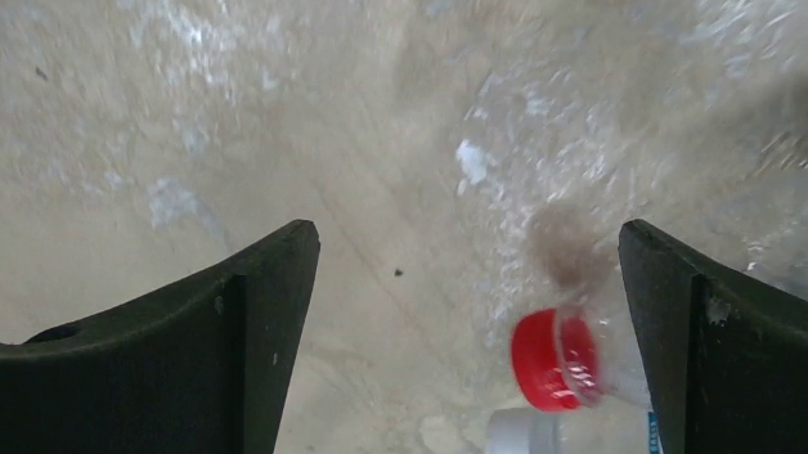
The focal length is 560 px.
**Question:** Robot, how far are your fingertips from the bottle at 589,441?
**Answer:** It's 165 mm.

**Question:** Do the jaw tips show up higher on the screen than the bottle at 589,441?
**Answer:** Yes.

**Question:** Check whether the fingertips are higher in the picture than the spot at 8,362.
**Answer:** Yes.

